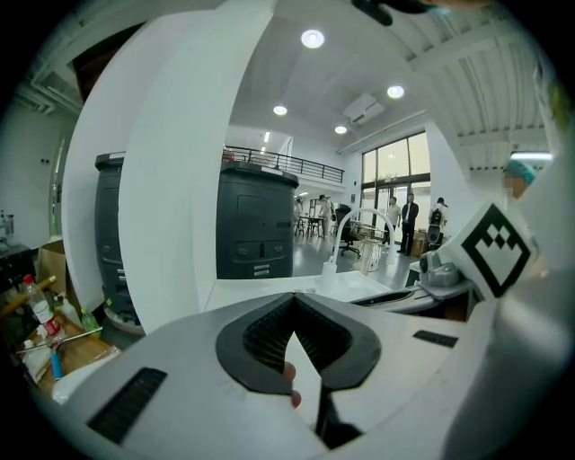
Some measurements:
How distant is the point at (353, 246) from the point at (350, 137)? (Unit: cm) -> about 541.1 centimetres
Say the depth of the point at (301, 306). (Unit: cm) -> about 9.0 centimetres
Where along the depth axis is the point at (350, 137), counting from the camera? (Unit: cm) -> about 532.3 centimetres
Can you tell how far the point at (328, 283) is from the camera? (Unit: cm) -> about 52.5 centimetres
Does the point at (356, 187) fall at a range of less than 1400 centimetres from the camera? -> yes
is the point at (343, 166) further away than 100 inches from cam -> yes
